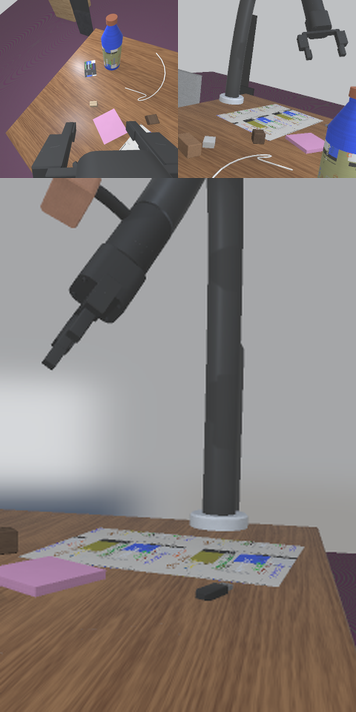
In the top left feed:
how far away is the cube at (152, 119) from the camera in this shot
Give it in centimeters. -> 29.6
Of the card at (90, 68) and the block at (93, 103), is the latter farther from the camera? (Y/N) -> N.
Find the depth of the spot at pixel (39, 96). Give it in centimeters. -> 45.2
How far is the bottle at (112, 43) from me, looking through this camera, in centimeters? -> 29.4
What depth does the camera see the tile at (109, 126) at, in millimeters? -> 331
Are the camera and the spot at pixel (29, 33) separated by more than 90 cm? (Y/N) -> Y.
